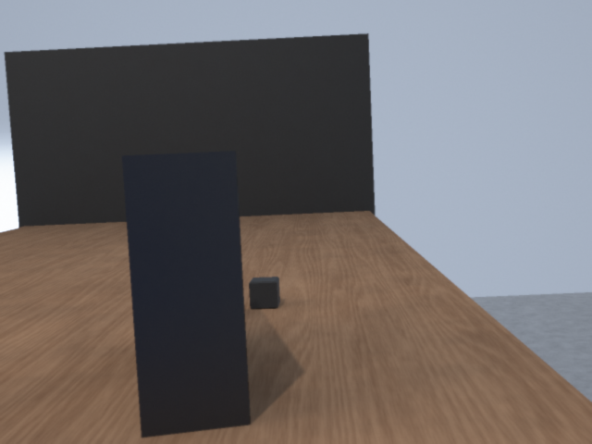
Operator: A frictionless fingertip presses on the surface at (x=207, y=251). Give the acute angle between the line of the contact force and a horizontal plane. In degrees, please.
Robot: 0°
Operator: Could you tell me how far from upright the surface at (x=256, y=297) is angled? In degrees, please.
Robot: 0°
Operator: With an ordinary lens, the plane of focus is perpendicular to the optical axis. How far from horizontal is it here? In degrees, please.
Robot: 85°
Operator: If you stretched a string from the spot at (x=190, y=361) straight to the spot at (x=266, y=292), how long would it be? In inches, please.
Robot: 10 in
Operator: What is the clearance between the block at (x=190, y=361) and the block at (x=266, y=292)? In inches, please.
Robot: 4 in
